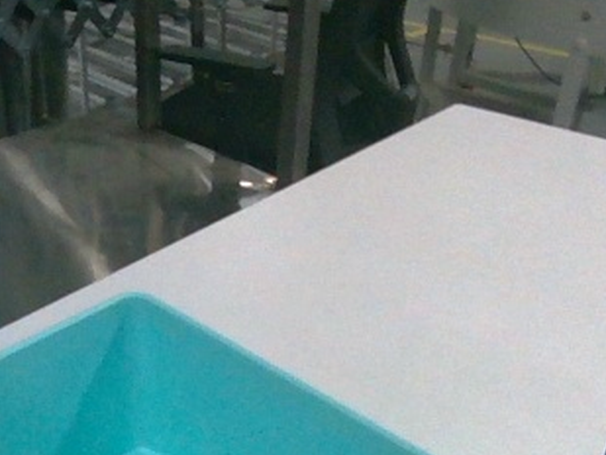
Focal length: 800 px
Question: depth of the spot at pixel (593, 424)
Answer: approx. 50.8 cm

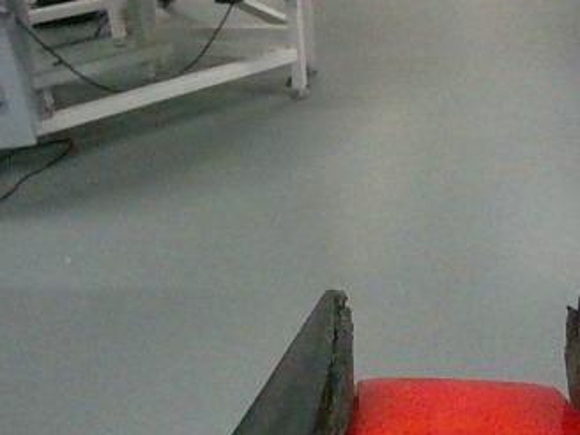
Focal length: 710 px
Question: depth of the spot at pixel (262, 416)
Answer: approx. 7.3 cm

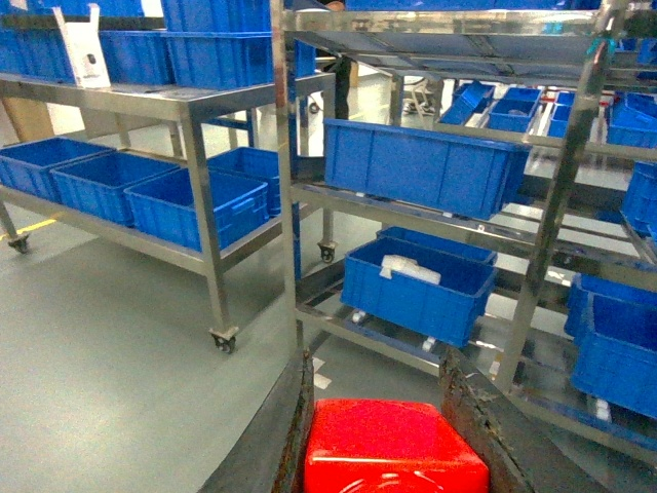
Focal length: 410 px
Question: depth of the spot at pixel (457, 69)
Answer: approx. 120.3 cm

